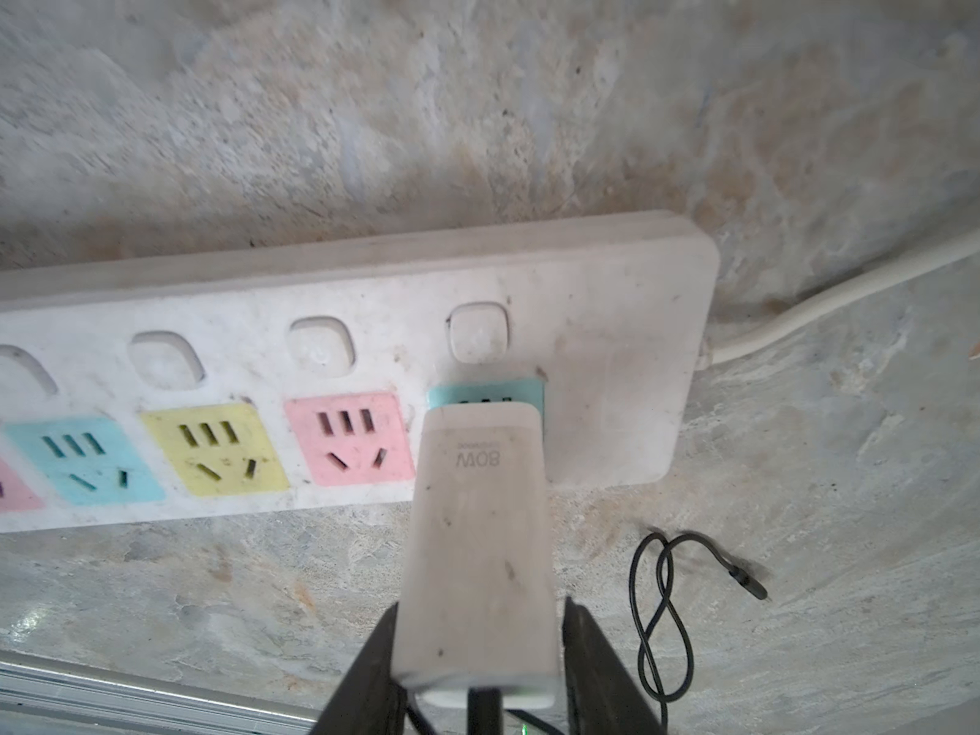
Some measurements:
Operator: The gripper needs to line up with the colourful power strip near x=620, y=382; what side-to-side move does that take? Give it in meters. Use a full sentence.
Robot: The arm's lateral step to align the jaws with the colourful power strip near x=620, y=382 is 0.037 m right.
Operator: up or down, end-effector frame, gripper line to the white adapter near x=480, y=522, how far
Give it in meters. Use a full sentence.
Robot: To line the gripper up with the white adapter near x=480, y=522 in its own frame, it must move 0.027 m up.
Operator: What is the forward (approach-axis) distance from the jaw tips to the colourful power strip near x=620, y=382? Give it in meters. Use a full sentence.
Robot: Looking down the gripper's axis, the fingertips are behind the colourful power strip near x=620, y=382 by 0.045 m.
Operator: Report the colourful power strip near x=620, y=382's offset above or below the gripper's aim line in the gripper's frame. Give it in meters. Use a full sentence.
Robot: The up/down offset of the colourful power strip near x=620, y=382 from the tool axis, in the gripper frame, is 0.037 m up.
